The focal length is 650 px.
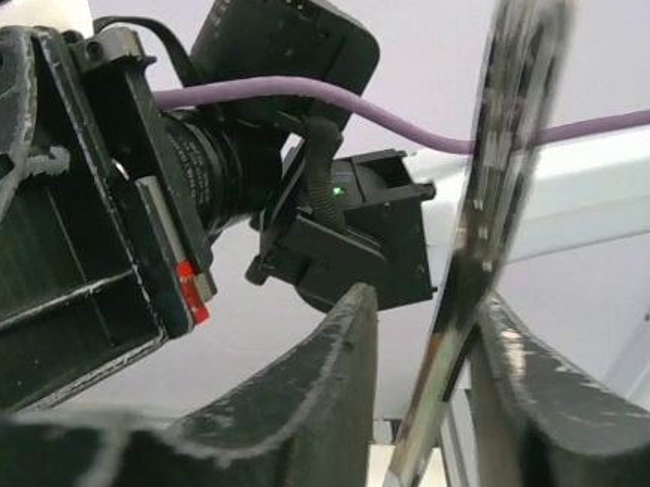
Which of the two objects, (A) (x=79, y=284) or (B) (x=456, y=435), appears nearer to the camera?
(A) (x=79, y=284)

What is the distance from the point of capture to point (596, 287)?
28.28 inches

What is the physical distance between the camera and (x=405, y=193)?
0.29 metres

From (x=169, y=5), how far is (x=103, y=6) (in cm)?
5.6

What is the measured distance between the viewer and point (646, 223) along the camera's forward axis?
316 millimetres

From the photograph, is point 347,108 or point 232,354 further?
point 232,354

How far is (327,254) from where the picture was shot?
285 millimetres

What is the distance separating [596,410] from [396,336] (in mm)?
677

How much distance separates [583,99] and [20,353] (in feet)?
1.91

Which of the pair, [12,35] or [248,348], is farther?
[248,348]

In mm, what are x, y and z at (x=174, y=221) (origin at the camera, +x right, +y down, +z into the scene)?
(-46, -7, 214)

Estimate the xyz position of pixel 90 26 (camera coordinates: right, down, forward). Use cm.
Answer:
(-7.7, -7.3, 22.8)

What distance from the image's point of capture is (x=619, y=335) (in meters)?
0.75

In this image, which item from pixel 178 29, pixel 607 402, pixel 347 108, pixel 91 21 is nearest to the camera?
pixel 607 402

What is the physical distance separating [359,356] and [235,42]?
0.632ft

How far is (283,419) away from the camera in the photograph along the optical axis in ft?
0.25

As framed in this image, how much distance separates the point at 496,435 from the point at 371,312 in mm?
46

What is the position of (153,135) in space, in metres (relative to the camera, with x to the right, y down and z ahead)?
(-0.053, -0.034, 0.213)

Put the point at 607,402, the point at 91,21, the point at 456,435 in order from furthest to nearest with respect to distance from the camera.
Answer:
1. the point at 456,435
2. the point at 91,21
3. the point at 607,402

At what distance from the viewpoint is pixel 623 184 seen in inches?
12.04

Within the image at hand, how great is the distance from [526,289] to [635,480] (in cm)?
71.6

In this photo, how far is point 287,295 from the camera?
72.8 centimetres

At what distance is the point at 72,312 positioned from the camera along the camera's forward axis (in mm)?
197
